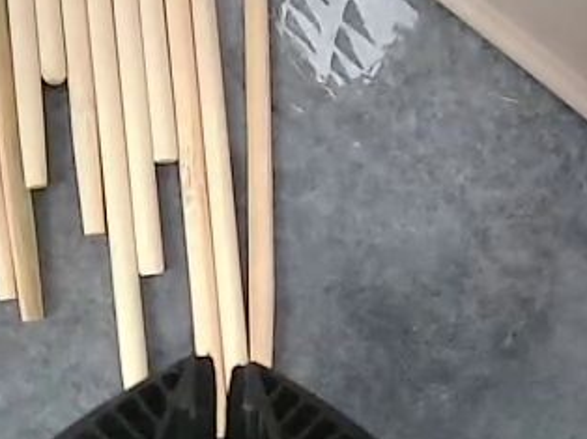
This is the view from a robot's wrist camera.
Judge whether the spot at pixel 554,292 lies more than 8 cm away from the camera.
yes
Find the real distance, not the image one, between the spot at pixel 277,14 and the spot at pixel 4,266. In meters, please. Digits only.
0.084
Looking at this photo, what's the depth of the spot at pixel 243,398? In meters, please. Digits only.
0.125
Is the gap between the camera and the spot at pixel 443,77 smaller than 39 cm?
yes
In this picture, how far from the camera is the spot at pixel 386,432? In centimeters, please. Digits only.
18.6
